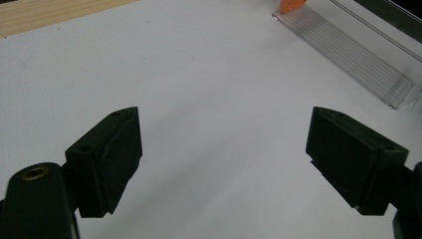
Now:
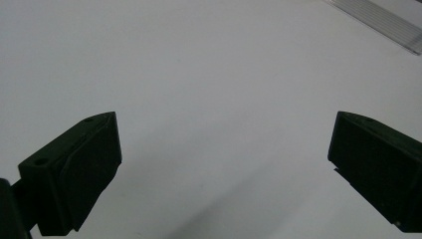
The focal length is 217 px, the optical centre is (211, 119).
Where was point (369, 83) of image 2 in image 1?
hidden
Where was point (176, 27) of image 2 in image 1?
[140, 107]
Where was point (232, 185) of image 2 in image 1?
out of view
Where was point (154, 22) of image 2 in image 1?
[114, 103]
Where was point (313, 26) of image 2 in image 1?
[291, 81]
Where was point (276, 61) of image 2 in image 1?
[252, 142]
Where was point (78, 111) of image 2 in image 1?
out of view
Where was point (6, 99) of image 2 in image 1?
out of view
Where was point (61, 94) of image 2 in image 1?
out of view
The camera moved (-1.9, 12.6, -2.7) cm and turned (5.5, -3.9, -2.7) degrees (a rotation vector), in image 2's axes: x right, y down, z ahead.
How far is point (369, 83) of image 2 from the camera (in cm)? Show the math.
Same point in image 1: hidden, so can't triangulate
Estimated depth ≈ 27.2 cm
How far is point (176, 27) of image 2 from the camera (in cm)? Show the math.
Same point in image 1: (140, 107)
Lens distortion: small
Corrected for the turn = (140, 107) rotated by (-5.5, 3.9, 2.7) degrees = (156, 125)
Parallax in y = 125 − 27 = 98 px
Pixels from centre = 125 − 119 = 6 px
Depth = (focal length × move down − pixels from centre × move ahead) / parallax = (217 × 12.6 − 6 × (-2.7)) / 98 = (2734.2 − (-16.2)) / 98 = 2750.4 / 98 = 28.1 cm
